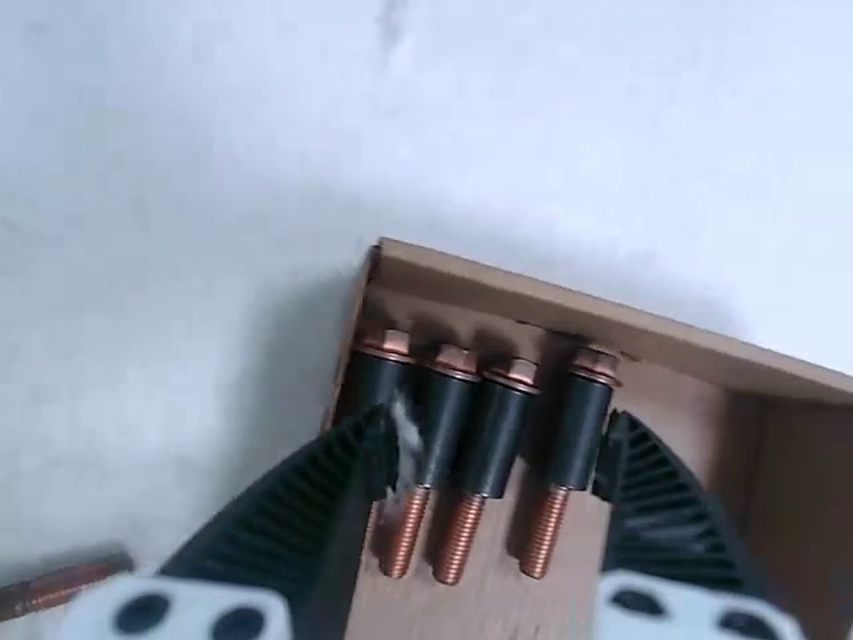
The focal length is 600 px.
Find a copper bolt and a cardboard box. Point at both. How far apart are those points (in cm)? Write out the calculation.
Copper bolt: at (467, 516), depth ≈ 18.0 cm
Cardboard box: at (756, 419), depth ≈ 21.1 cm
Offset across the image ≈ 10.5 cm
Depth offset = 21.1 - 18.0 = 3.1 cm
Straight-line distance = √(offset across the image² + depth offset²) = √(10.5² + 3.1²) = 10.9 cm
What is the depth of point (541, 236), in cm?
20.2
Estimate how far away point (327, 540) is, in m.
0.093
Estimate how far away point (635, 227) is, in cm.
20.7
